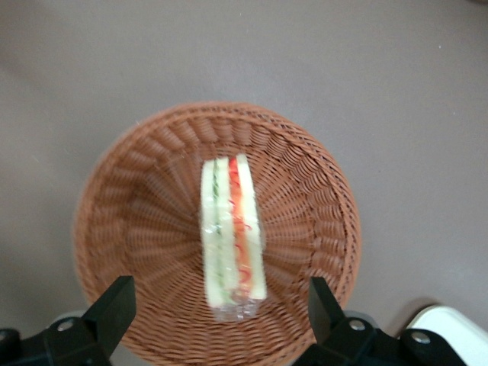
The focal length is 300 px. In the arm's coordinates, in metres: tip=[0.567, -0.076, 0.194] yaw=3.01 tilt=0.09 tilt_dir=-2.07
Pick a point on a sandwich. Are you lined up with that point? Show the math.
Sandwich: at (231, 232)
Where the gripper would land: (227, 241)
Error right in the image ≈ 0.002 m
Error up in the image ≈ 0.005 m
Image right, in the arm's axes = (cos(yaw), sin(yaw)) = (cos(3.01), sin(3.01)) = (-0.991, 0.131)
Image up, in the arm's axes = (-sin(yaw), cos(yaw)) = (-0.131, -0.991)
Move = error right × image right + error up × image up = 0.002 × (-0.991, 0.131) + 0.005 × (-0.131, -0.991) = (-0.003, -0.005) m
New position = tip + move = (0.567, -0.076) + (-0.003, -0.005) = (0.564, -0.081) m
Distance to move = √((-0.003)² + (-0.005)²) = 0.006 m
Lined up (within 0.02 m)? 0.006 < 0.02, so yes
